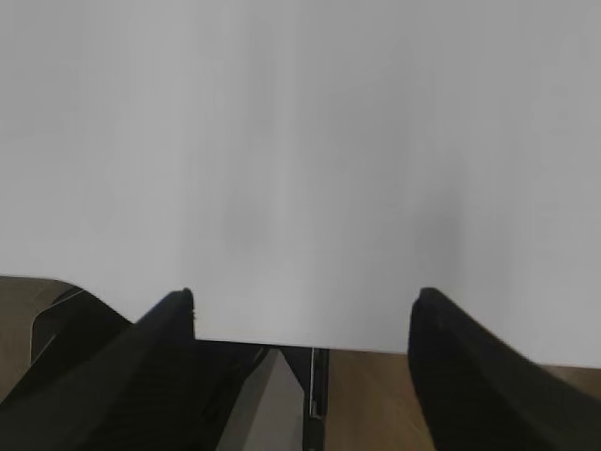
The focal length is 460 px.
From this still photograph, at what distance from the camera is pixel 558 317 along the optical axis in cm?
20.4

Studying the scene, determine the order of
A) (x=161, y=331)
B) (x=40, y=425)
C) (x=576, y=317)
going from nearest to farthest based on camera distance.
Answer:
(x=40, y=425), (x=161, y=331), (x=576, y=317)

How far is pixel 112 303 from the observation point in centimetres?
22.3

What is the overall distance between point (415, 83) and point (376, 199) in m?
0.054

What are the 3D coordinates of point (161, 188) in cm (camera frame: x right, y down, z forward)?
(-6.7, -0.9, 21.7)

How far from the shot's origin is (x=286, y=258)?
0.213m

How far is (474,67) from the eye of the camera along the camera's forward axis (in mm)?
202

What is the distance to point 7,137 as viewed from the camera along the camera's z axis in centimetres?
22.2

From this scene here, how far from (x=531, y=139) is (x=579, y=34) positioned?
49 millimetres

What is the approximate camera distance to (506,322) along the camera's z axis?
0.206 m

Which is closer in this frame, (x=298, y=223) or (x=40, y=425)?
(x=40, y=425)

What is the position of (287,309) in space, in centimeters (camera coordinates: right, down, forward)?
(-0.7, 4.7, 21.5)

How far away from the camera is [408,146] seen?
0.206 m

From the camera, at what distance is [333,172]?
0.209 metres

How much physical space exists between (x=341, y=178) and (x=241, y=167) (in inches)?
1.82

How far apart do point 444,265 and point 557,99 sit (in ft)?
0.283

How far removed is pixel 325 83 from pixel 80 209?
0.426ft

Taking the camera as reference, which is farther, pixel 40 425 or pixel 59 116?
pixel 59 116

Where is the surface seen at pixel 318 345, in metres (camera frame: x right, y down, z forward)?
(0.007, 0.064, 0.215)

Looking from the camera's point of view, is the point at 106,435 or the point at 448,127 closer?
the point at 106,435

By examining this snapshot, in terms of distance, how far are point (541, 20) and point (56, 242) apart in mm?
242

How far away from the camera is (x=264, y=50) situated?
0.689 feet

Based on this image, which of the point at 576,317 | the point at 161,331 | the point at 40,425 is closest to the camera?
the point at 40,425
